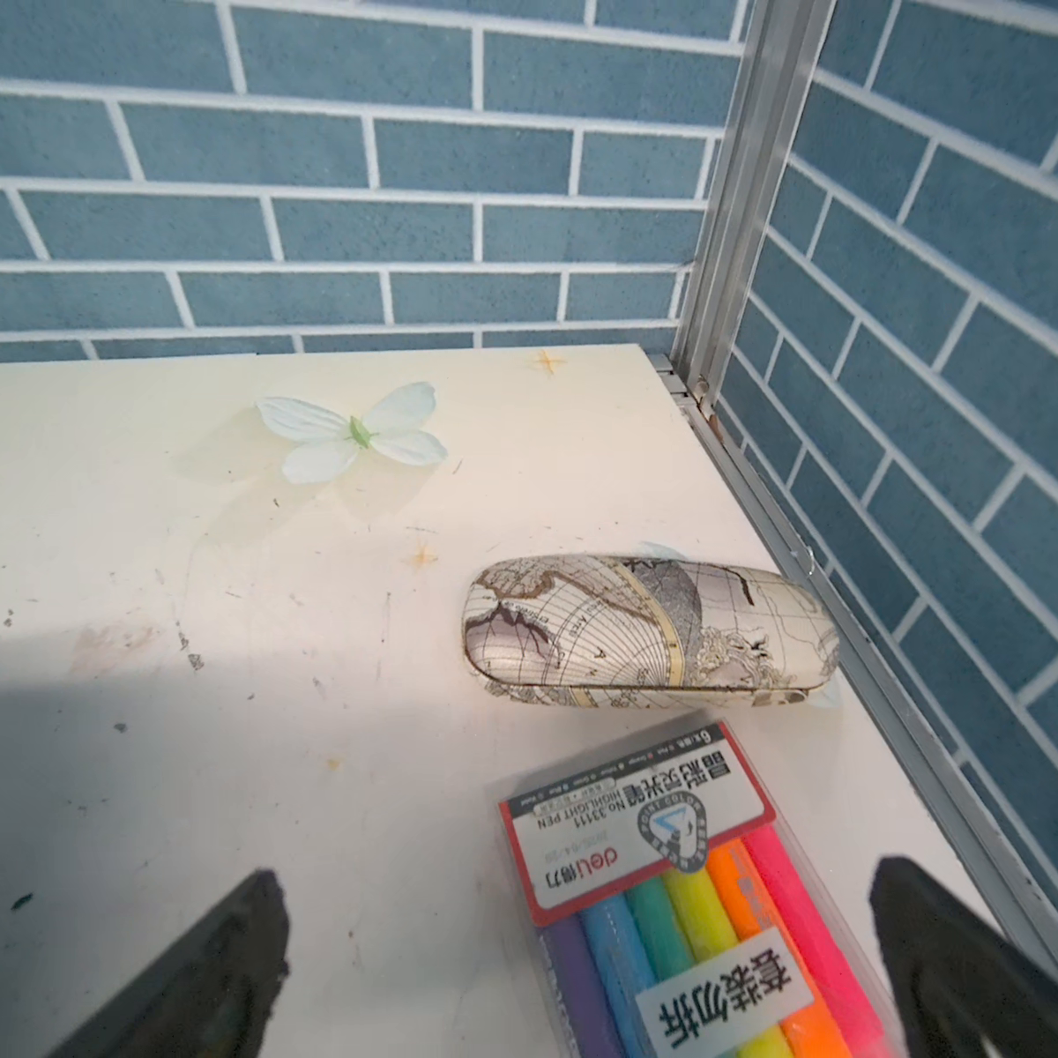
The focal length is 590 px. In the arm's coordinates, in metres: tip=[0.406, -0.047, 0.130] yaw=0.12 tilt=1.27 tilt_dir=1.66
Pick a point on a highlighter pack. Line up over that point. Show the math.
Highlighter pack: at (701, 957)
Going straight down, the gripper lands at: (532, 1036)
Offset right in the image ≈ 0.051 m
Offset up in the image ≈ 0.018 m
Image right, in the arm's axes = (cos(yaw), sin(yaw)) = (cos(0.12), sin(0.12)) = (0.993, 0.120)
Image up, in the arm's axes = (-sin(yaw), cos(yaw)) = (-0.120, 0.993)
Move = offset right × image right + offset up × image up = 0.051 × (0.993, 0.120) + 0.018 × (-0.120, 0.993) = (0.048, 0.024) m
Target = tip + move = (0.406, -0.047) + (0.048, 0.024) = (0.454, -0.023) m
Length of the move = √(0.048² + 0.024²) = 0.054 m
Already lined up (within 0.02 m)? 0.054 ≥ 0.02, so no
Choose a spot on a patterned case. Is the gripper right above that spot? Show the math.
Patterned case: at (584, 629)
Going straight down, the gripper lands at: (532, 1036)
Offset right in the image ≈ 0.012 m
Offset up in the image ≈ 0.111 m
Image right, in the arm's axes = (cos(yaw), sin(yaw)) = (cos(0.12), sin(0.12)) = (0.993, 0.120)
Image up, in the arm's axes = (-sin(yaw), cos(yaw)) = (-0.120, 0.993)
Move = offset right × image right + offset up × image up = 0.012 × (0.993, 0.120) + 0.111 × (-0.120, 0.993) = (-0.001, 0.112) m
Target = tip + move = (0.406, -0.047) + (-0.001, 0.112) = (0.405, 0.065) m
Length of the move = √((-0.001)² + 0.112²) = 0.112 m
Lined up (within 0.02 m)? 0.112 ≥ 0.02, so no
